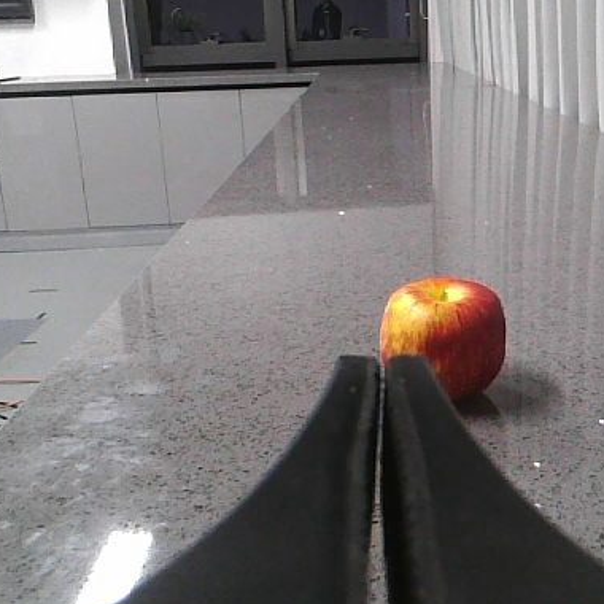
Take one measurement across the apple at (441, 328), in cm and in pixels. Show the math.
Actual size ≈ 7.1 cm
Endpoints: (389, 302), (504, 359)
Size in the image = √((504 - 389)² + (359 - 302)²) = 128 px
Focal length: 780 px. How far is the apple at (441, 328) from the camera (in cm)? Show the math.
Distance = focal length × actual size / size in the image = 780 × 7.1 / 128 = 43.3 cm
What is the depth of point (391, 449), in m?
0.101
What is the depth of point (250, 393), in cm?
47.1
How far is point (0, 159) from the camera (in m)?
3.850
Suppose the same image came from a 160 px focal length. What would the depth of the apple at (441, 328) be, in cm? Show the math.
Distance = focal length × actual size / size in the image = 160 × 7.1 / 128 = 8.9 cm
